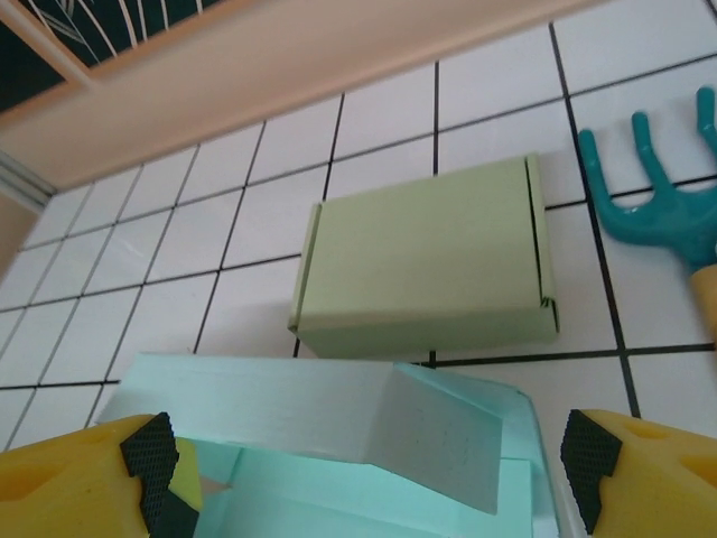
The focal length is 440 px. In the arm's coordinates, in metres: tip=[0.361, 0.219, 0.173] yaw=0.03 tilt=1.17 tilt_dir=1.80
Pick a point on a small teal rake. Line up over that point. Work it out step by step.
Small teal rake: at (661, 185)
Going straight down, the gripper lands at: (480, 510)
Gap right in the picture ≈ 0.122 m
Gap up in the picture ≈ 0.162 m
Picture right, in the arm's axes = (cos(yaw), sin(yaw)) = (cos(0.03), sin(0.03)) = (1.000, 0.030)
Picture up, in the arm's axes = (-sin(yaw), cos(yaw)) = (-0.030, 1.000)
Move = gap right × picture right + gap up × picture up = 0.122 × (1.000, 0.030) + 0.162 × (-0.030, 1.000) = (0.117, 0.166) m
Goal = tip + move = (0.361, 0.219) + (0.117, 0.166) = (0.478, 0.385) m
Length of the move = √(0.117² + 0.166²) = 0.203 m
Lined up before the move (within 0.02 m)? 0.203 ≥ 0.02, so no
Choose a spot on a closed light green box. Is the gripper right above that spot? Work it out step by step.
Closed light green box: at (426, 269)
Going straight down, the gripper lands at: (480, 510)
Gap right in the picture ≈ -0.012 m
Gap up in the picture ≈ 0.125 m
Picture right, in the arm's axes = (cos(yaw), sin(yaw)) = (cos(0.03), sin(0.03)) = (1.000, 0.030)
Picture up, in the arm's axes = (-sin(yaw), cos(yaw)) = (-0.030, 1.000)
Move = gap right × picture right + gap up × picture up = -0.012 × (1.000, 0.030) + 0.125 × (-0.030, 1.000) = (-0.016, 0.125) m
Goal = tip + move = (0.361, 0.219) + (-0.016, 0.125) = (0.345, 0.344) m
Length of the move = √((-0.016)² + 0.125²) = 0.126 m
Lined up (within 0.02 m)? 0.126 ≥ 0.02, so no
